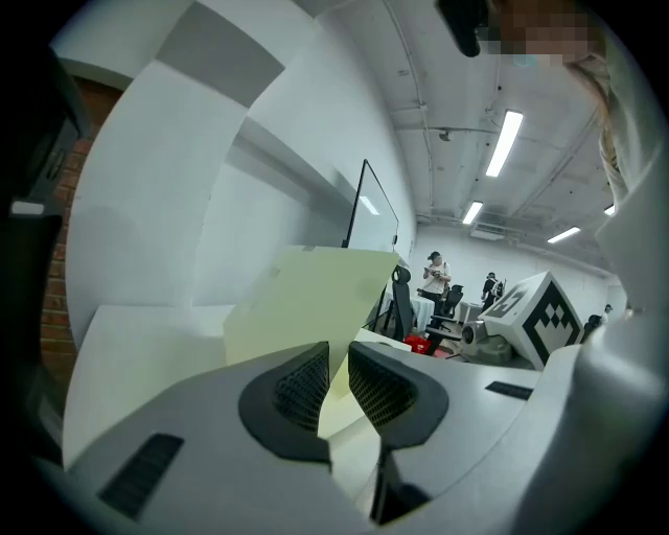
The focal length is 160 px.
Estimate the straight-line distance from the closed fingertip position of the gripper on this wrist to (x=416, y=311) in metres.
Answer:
2.359

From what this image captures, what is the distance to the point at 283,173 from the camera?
0.770 metres

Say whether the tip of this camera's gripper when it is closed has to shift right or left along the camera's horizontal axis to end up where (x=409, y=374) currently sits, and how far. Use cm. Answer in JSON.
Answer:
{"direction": "right", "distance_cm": 2.5}

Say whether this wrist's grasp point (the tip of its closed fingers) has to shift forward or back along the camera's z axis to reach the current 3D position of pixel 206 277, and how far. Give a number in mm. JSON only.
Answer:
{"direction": "forward", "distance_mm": 452}

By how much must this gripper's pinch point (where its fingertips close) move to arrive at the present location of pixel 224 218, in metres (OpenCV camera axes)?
(-0.486, -0.255, 0.471)

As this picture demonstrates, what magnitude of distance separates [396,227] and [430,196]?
2370 millimetres

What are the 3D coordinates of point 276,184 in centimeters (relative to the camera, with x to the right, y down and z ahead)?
(-31.2, -43.2, 75.2)

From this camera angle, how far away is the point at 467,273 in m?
3.898

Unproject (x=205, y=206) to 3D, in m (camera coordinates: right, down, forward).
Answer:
(-0.396, -0.181, 0.383)

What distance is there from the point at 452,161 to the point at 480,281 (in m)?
3.581

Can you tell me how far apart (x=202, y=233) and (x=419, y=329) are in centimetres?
256.7

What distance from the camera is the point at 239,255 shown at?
0.679 m

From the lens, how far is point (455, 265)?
409.0 centimetres

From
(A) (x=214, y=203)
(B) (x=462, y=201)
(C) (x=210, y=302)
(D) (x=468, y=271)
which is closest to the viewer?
(A) (x=214, y=203)

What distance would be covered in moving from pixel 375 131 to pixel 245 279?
1795 millimetres

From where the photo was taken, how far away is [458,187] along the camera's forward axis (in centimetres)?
275.7

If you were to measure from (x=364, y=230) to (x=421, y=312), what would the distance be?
1724 millimetres

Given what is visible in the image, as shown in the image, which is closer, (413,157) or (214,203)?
(214,203)

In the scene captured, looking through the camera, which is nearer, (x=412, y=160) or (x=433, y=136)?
(x=433, y=136)

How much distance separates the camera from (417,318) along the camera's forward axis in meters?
2.039

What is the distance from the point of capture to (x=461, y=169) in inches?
87.80

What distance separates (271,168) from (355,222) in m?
0.560

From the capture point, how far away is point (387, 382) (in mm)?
65

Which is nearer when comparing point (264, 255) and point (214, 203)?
point (214, 203)

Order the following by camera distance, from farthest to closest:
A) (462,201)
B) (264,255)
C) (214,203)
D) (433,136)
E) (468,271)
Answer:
(468,271), (462,201), (433,136), (264,255), (214,203)

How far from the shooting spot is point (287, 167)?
774mm

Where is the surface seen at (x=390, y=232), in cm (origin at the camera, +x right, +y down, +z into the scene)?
(59.3, -35.8, 162.5)
